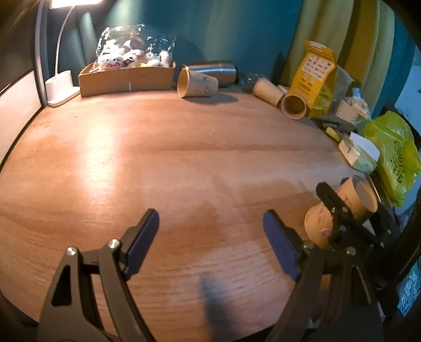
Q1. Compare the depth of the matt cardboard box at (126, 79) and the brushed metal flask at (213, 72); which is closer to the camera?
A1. The matt cardboard box.

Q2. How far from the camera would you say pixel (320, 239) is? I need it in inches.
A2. 5.9 inches.

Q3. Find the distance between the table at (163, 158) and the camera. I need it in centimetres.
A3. 21.6 centimetres.

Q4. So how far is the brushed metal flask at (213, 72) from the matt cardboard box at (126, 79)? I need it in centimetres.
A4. 23.4 centimetres.

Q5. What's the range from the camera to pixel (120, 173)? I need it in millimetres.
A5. 184 millimetres.

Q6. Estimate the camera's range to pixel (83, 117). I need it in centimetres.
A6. 24.4 centimetres.

